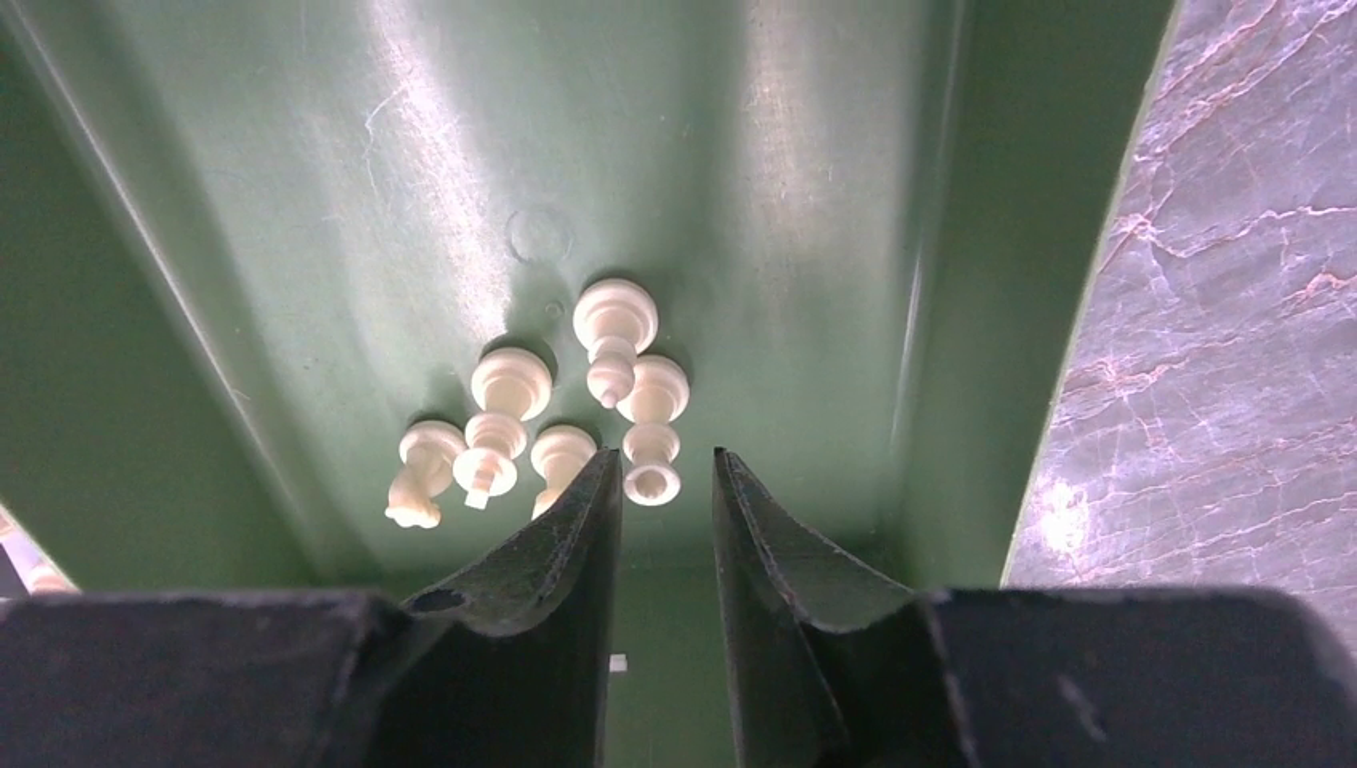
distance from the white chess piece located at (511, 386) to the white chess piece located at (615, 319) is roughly 0.031 m
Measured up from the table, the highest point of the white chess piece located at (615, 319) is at 0.033 m.
